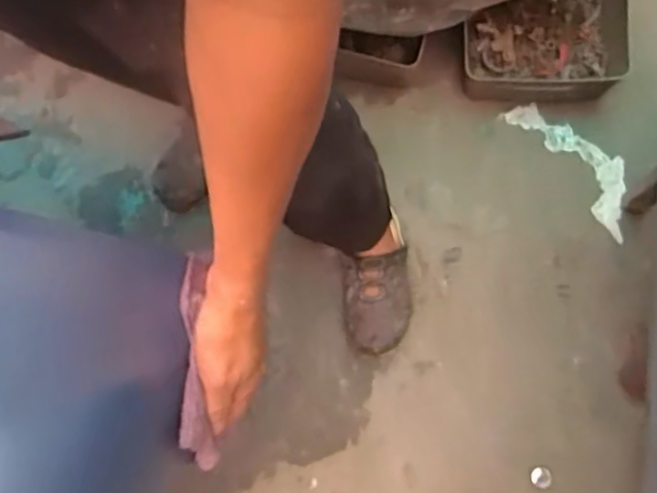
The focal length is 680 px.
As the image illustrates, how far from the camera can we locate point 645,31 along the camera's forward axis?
1226mm

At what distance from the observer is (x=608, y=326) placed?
43.43 inches

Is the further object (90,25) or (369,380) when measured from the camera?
(369,380)

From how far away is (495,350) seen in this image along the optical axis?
44.57 inches

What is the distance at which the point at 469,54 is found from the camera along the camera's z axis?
1160mm

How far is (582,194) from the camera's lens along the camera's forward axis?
3.812ft

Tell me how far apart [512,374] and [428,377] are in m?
0.138

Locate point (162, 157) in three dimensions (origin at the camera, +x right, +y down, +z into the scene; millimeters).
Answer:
(-288, -160, 1222)

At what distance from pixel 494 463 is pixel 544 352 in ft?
0.626

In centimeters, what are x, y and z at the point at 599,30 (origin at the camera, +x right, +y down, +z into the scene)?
(48.9, -38.8, 114.9)

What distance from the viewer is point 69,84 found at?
4.221 feet

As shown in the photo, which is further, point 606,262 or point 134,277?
point 606,262

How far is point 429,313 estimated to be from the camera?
3.808 feet

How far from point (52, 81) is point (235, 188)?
1004mm

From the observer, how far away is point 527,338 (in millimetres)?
1132

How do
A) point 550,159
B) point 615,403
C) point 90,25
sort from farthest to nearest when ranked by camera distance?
point 550,159, point 615,403, point 90,25

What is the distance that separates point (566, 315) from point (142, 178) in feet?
2.534

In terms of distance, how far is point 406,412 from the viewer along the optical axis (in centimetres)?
112.7

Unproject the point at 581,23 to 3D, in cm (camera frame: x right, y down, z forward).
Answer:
(46.8, -41.1, 117.9)

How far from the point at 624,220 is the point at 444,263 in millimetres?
320

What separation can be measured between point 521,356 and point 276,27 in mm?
909

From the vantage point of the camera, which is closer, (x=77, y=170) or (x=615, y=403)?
(x=615, y=403)

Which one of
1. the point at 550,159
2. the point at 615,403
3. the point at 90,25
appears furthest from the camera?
the point at 550,159
